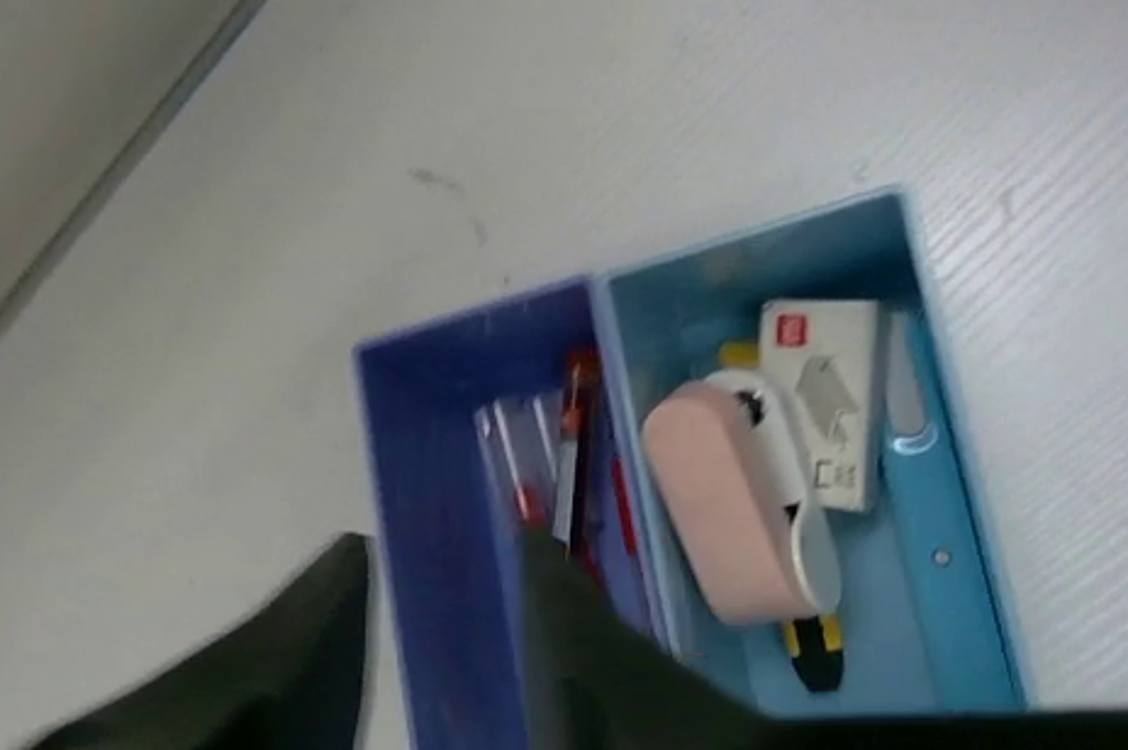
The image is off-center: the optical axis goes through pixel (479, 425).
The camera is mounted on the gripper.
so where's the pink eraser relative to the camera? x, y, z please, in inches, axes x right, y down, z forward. [2.1, 0.2, 9.1]
